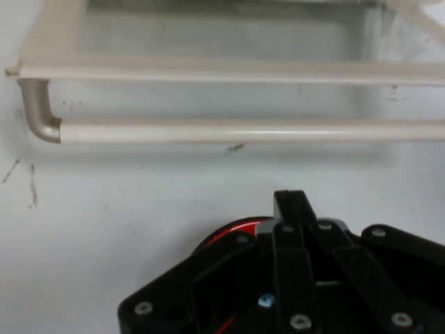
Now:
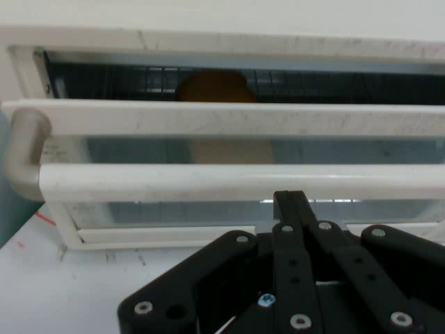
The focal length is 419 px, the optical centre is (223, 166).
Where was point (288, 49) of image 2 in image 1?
out of view
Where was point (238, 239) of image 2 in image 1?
on the gripper
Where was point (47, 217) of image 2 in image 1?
out of view
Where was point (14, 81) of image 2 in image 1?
out of view
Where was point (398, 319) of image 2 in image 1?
on the gripper
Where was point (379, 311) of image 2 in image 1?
on the gripper
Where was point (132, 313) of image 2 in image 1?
on the gripper
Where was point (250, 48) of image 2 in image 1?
out of view
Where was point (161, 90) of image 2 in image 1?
out of view
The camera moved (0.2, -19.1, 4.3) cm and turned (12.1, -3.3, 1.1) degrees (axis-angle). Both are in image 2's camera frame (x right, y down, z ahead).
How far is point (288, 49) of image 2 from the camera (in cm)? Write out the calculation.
Match in image 1: out of view, so can't triangulate
Estimated depth ≈ 27.4 cm
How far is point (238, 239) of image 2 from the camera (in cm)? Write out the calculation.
Match in image 1: it moves with the camera, so can't triangulate
Estimated depth ≈ 14.1 cm
